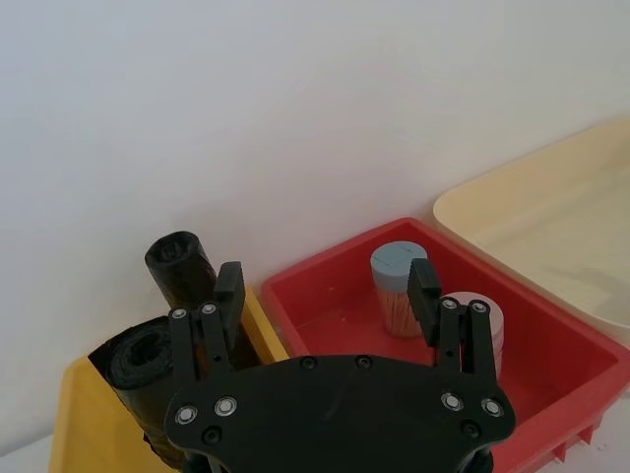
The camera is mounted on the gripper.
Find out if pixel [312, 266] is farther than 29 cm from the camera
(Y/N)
Y.
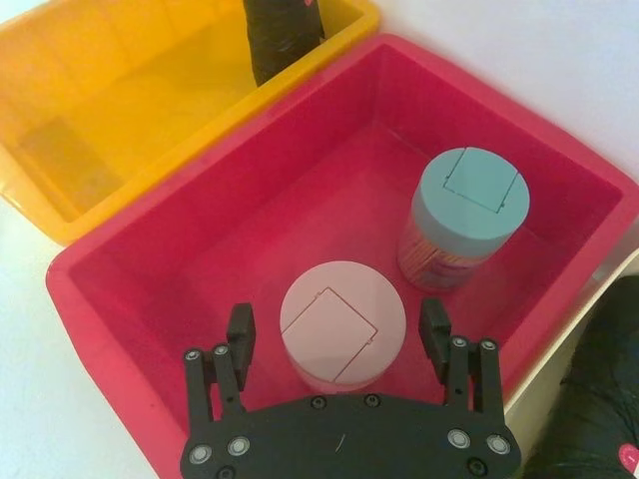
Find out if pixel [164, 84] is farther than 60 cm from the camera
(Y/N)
N.
